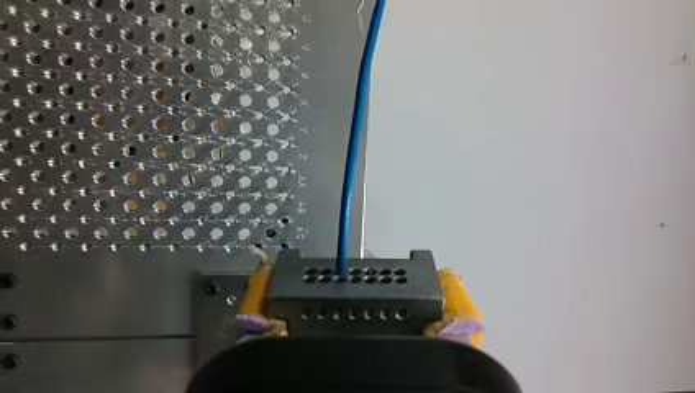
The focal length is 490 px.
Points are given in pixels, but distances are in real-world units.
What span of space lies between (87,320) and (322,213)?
0.19 meters

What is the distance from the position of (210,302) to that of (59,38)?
210mm

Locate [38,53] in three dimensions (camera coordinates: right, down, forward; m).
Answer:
(-0.210, -0.106, 0.334)

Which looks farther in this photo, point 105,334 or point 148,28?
point 105,334

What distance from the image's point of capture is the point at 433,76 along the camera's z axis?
1.358 feet

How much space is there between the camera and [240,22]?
0.35 m

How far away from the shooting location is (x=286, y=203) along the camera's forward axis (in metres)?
0.38

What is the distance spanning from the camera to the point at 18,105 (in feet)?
1.11

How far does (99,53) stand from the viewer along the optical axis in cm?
34.0

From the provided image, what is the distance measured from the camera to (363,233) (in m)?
0.39

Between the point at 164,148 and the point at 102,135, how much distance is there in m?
0.04

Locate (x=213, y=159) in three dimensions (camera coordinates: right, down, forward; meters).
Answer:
(-0.100, -0.037, 0.362)

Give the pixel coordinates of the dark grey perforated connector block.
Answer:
(353, 290)

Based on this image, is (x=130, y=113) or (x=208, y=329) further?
(x=208, y=329)

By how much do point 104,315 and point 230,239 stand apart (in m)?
0.11

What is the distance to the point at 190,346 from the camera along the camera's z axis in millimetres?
378

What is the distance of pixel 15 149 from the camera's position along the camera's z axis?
33.9 cm
